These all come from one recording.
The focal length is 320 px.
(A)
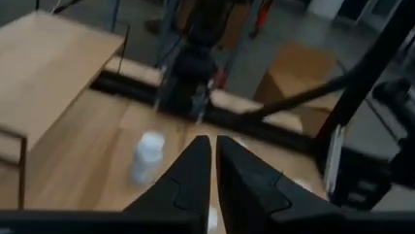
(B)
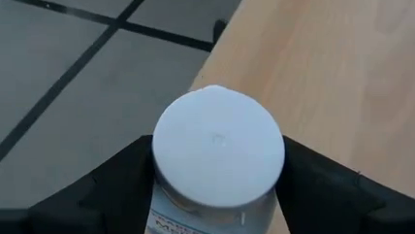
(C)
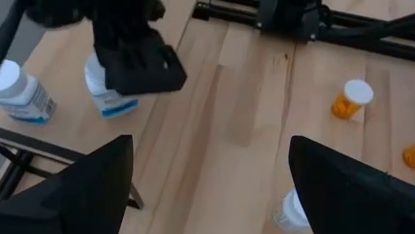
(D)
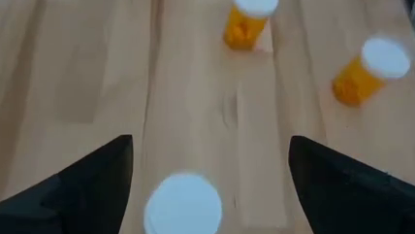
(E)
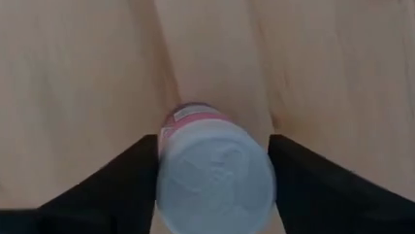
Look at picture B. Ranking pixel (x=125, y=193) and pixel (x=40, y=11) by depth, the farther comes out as pixel (x=40, y=11).
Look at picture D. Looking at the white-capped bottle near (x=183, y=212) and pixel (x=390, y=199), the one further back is the white-capped bottle near (x=183, y=212).
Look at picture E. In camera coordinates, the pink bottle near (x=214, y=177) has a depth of 10 cm.
